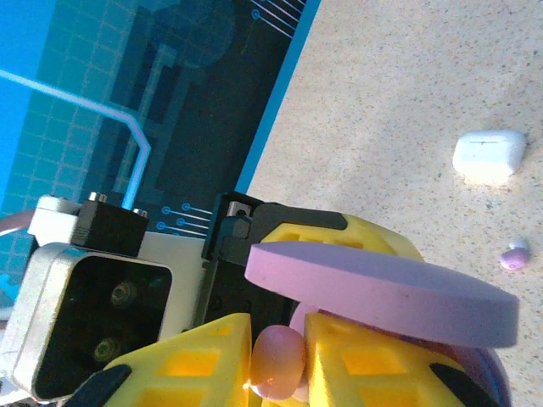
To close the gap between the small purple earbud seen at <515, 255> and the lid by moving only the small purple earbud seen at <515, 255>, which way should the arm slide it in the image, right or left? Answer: left
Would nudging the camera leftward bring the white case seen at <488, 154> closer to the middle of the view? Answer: no
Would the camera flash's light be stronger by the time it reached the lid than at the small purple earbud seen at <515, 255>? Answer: yes
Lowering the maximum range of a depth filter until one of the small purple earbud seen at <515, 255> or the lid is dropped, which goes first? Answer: the small purple earbud
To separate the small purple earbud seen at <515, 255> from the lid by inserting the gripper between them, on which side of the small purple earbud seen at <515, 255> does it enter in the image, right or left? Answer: left
